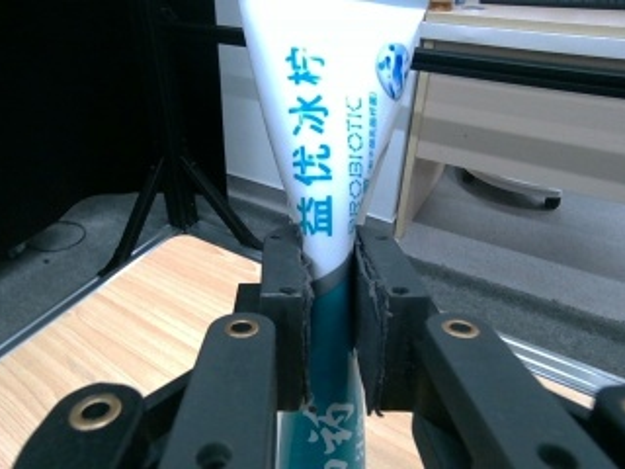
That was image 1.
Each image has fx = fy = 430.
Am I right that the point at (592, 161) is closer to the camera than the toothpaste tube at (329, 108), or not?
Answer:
No
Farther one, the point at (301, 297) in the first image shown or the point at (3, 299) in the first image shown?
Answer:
The point at (3, 299) in the first image shown
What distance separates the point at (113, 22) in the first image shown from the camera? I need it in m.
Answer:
1.31 meters
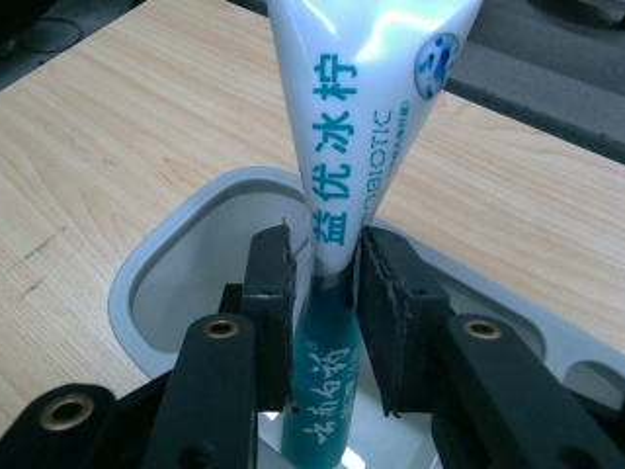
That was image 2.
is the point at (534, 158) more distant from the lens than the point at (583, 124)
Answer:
No
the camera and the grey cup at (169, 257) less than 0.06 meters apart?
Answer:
No
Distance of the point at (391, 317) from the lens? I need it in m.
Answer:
0.08 meters
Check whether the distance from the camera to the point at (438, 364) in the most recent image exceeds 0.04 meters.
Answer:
Yes
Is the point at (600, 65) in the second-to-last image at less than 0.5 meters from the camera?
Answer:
No
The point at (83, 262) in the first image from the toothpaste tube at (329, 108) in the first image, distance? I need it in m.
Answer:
1.55 meters
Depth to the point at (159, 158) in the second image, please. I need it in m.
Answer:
0.29 meters
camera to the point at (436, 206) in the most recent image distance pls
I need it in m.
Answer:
0.28 meters
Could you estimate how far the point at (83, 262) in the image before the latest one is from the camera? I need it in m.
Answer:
1.41 meters
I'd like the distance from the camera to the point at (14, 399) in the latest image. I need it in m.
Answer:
0.20 meters
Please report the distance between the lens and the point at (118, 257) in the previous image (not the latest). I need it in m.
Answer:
1.40 meters
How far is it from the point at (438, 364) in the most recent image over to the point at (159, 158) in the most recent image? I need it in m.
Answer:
0.27 meters
